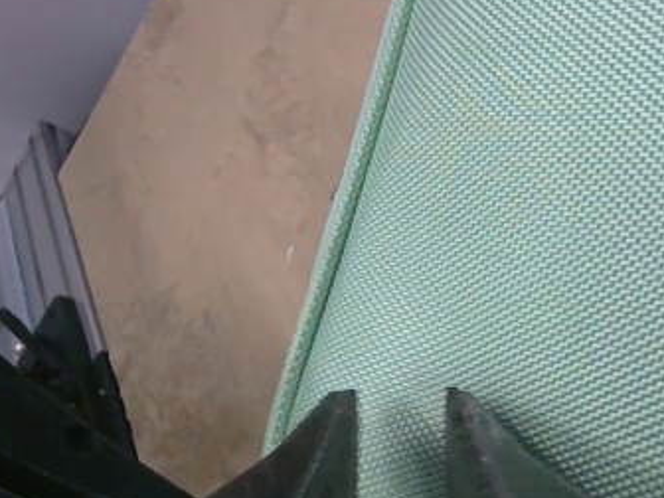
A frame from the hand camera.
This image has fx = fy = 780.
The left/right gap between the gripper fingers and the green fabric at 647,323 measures 4 centimeters right.
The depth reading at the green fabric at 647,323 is 12 centimeters.
